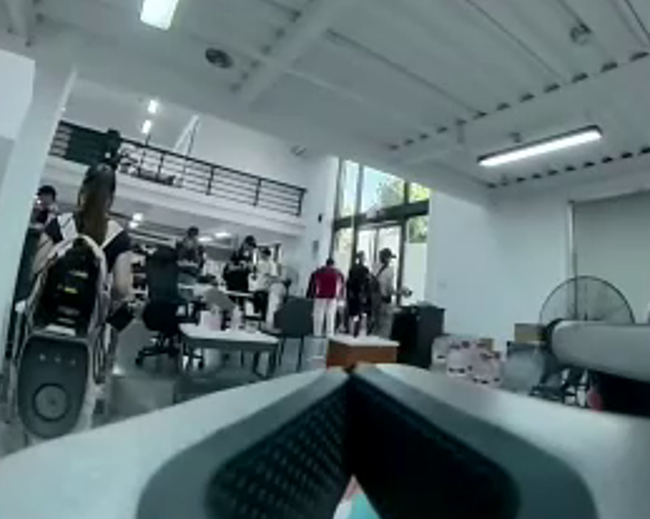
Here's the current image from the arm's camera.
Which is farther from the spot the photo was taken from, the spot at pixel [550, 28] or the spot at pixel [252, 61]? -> That would be the spot at pixel [252, 61].
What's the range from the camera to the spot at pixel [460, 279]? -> It's roughly 5.08 meters from the lens.
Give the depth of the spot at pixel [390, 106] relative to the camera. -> The depth is 3.23 meters.
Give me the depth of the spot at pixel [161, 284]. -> Roughly 3.56 meters from the viewpoint.
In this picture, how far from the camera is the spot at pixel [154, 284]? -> I'd say 3.52 meters.
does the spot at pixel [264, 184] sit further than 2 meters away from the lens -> Yes.
